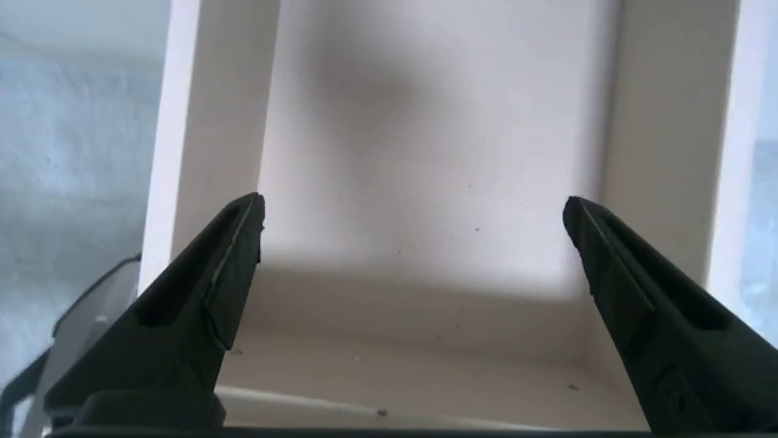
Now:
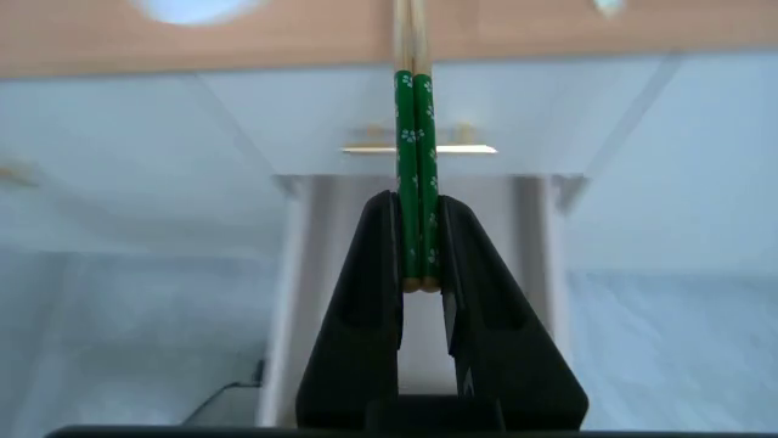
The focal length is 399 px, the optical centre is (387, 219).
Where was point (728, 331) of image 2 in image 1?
[770, 215]
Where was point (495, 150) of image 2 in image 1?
out of view
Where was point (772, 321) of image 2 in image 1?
out of view
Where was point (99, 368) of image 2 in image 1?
out of view
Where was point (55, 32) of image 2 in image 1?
out of view
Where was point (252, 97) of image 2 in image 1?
out of view
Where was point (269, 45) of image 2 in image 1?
out of view
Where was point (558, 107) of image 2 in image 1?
out of view
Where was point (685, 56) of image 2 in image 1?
out of view
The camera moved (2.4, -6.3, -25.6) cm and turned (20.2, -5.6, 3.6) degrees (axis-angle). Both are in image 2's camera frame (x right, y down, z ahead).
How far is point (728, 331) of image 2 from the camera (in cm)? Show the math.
Match in image 1: (770, 215)
Lens distortion: small
With the camera's turn undone = (770, 215) rotated by (-20.2, 5.6, -3.6) degrees = (881, 339)
Disparity in x = 881 - 728 = 153 px
Pixels from centre = 881 - 387 = 494 px
Depth = (focal length * move right - pixels from centre * move ahead) / disparity = (399 * 2.4 - 494 * (-25.6)) / 153 = (957.6 - (-12646.4)) / 153 = 13604 / 153 = 88.9 cm
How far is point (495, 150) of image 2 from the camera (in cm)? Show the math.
Match in image 1: out of view, so can't triangulate
Estimated depth ≈ 42.0 cm
